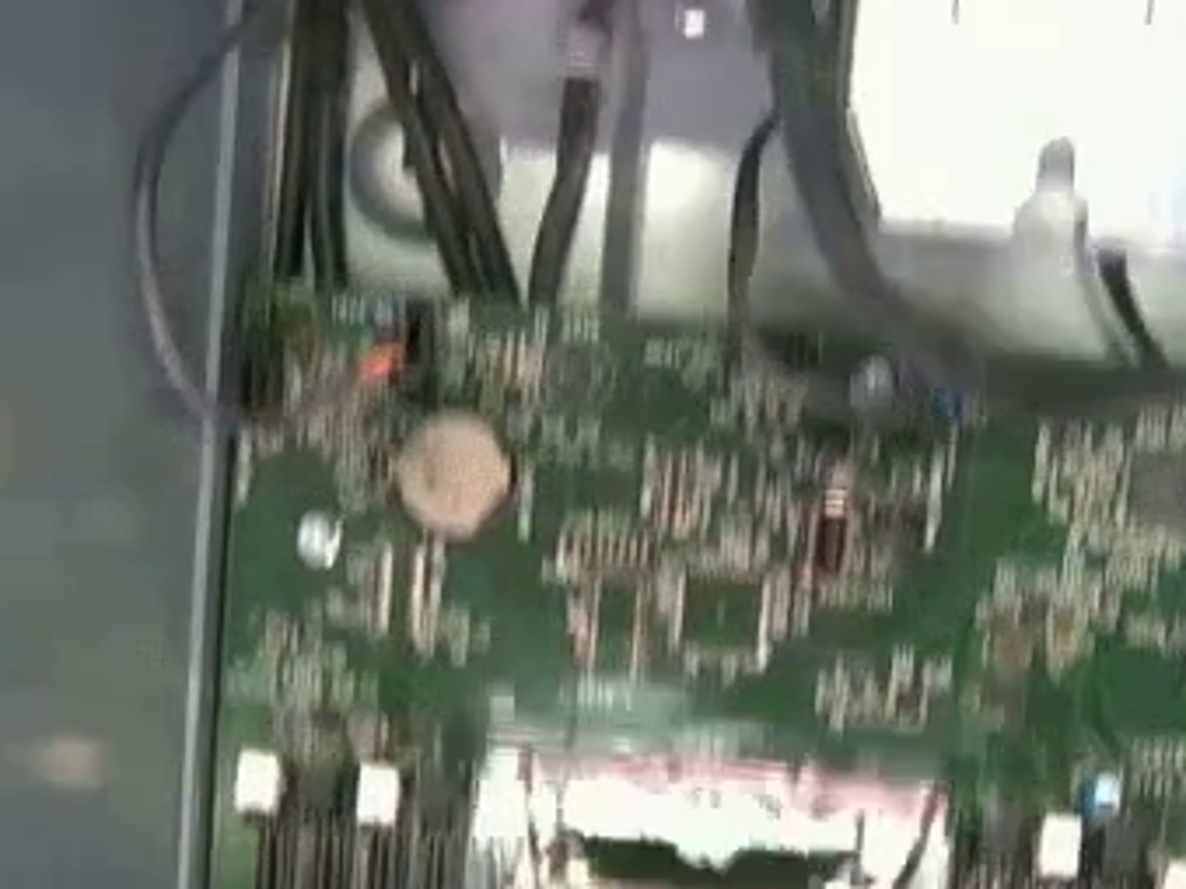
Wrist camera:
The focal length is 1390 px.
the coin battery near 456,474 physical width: 2 cm
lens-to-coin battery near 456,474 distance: 24 cm
